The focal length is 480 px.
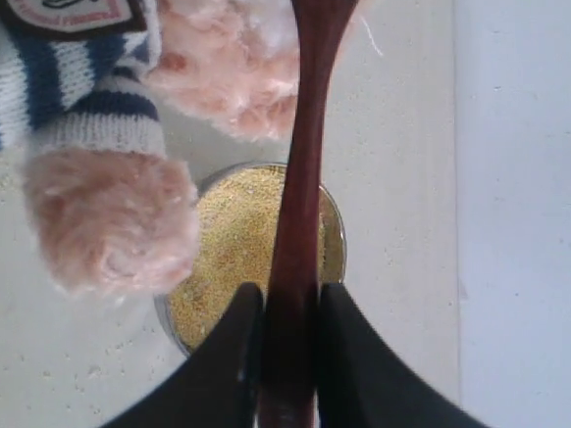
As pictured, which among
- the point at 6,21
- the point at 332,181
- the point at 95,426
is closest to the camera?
the point at 6,21

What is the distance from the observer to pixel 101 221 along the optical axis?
0.446 ft

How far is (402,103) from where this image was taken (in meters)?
0.461

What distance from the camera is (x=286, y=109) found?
8.10 inches

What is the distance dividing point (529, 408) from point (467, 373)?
0.073 meters

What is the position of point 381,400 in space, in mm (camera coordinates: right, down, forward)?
(14, 27, 72)

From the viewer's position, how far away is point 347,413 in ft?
0.245

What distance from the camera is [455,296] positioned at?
0.545 m

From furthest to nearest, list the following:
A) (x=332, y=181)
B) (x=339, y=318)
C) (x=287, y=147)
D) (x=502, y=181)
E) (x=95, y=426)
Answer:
(x=502, y=181), (x=332, y=181), (x=287, y=147), (x=95, y=426), (x=339, y=318)

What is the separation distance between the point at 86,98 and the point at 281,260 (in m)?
0.083

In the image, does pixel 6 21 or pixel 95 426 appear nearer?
pixel 6 21

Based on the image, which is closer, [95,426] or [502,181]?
[95,426]

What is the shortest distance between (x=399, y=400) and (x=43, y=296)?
27.5cm

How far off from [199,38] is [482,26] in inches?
15.69

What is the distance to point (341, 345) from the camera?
8.9 cm

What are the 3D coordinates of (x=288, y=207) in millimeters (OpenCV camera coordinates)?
(1, -2, 109)

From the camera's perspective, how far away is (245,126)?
207 mm

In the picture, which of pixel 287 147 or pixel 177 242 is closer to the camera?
pixel 177 242

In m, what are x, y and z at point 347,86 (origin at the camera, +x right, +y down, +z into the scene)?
(0.055, -0.112, 0.419)

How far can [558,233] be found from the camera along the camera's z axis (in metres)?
0.445

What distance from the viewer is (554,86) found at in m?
0.423

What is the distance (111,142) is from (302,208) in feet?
0.229

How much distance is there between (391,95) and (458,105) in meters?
0.098
